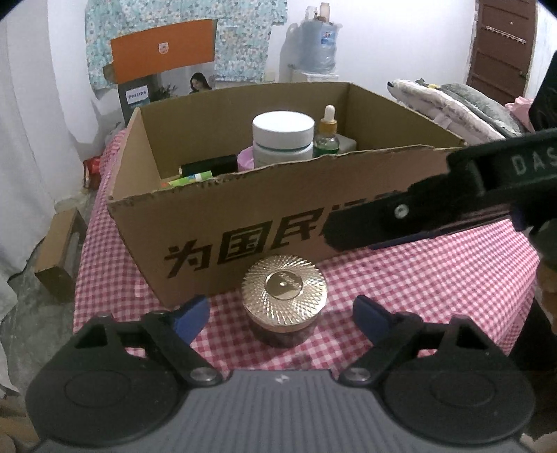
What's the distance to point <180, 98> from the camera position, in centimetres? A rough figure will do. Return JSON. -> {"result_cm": 28}
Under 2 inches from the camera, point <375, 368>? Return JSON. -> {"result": false}
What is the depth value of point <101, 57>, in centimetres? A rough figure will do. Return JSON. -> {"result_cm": 107}
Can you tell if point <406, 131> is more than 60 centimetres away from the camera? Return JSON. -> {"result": false}
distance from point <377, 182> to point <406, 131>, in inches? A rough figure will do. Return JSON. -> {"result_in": 6}
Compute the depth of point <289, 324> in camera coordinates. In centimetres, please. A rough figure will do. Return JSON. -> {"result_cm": 16}
